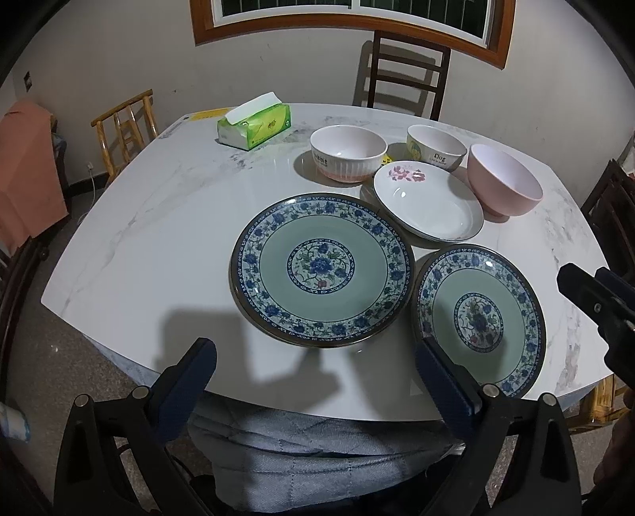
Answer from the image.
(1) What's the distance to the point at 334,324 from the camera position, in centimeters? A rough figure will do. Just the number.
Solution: 23
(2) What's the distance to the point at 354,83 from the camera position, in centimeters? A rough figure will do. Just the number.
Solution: 91
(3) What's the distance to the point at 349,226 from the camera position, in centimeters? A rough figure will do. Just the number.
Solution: 30
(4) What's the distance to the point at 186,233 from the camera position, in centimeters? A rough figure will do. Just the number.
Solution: 30
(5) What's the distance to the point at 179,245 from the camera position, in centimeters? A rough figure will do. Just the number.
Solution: 29
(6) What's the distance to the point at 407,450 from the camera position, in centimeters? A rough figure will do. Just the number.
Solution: 18
